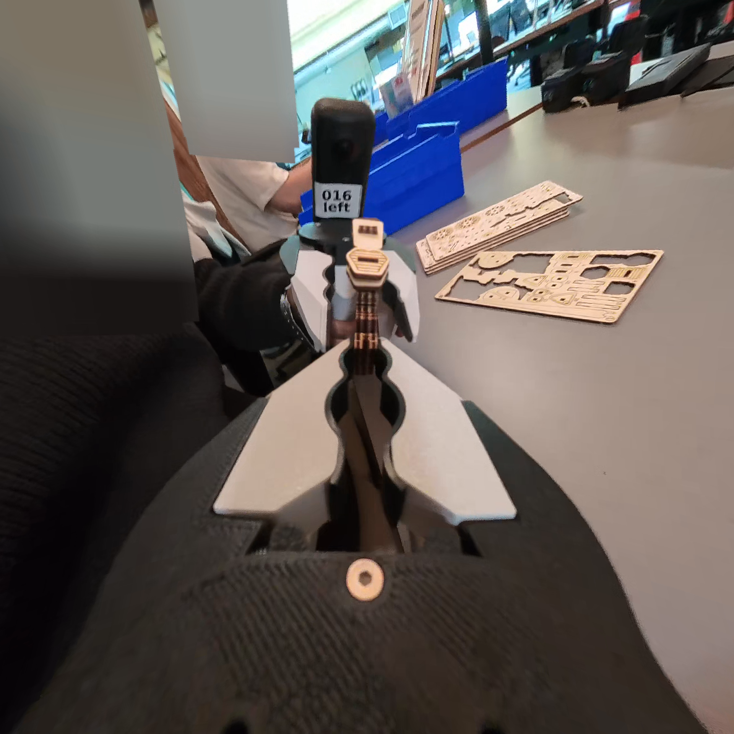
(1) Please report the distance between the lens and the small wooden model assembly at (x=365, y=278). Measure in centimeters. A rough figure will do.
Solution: 13 centimeters.
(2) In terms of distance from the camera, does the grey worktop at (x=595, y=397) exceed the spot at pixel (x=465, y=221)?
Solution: Nope.
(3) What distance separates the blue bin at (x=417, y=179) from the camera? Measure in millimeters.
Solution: 495 millimeters.
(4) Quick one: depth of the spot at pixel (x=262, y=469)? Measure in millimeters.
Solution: 72 millimeters.
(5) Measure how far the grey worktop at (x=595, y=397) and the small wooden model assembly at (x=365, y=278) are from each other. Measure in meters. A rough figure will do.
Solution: 0.16 meters.
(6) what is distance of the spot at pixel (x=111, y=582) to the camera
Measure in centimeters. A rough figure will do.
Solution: 5 centimeters.
